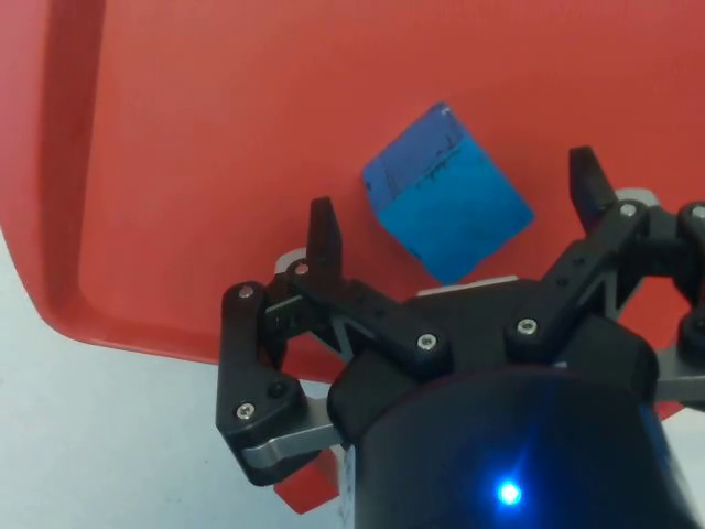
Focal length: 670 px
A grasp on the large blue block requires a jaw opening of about two inches.
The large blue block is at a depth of ten inches.
